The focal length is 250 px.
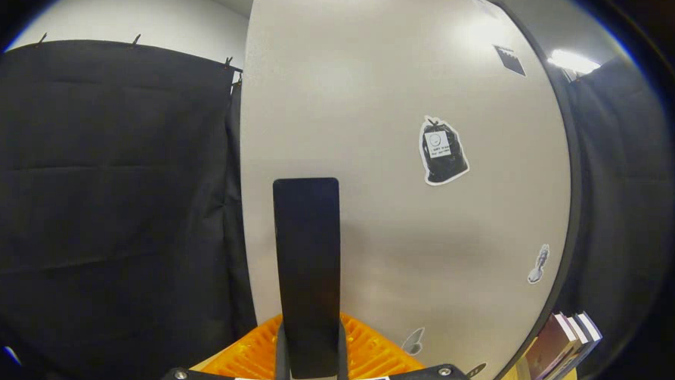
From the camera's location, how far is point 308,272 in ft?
0.39

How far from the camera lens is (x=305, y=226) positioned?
120mm

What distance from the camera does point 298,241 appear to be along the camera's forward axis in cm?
12.0

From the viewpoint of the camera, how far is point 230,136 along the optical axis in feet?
2.17

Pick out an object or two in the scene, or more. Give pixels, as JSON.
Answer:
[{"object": "cabinet door", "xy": [400, 157]}, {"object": "orange ribbed rack", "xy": [374, 353]}, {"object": "black booth curtain", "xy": [98, 209]}]
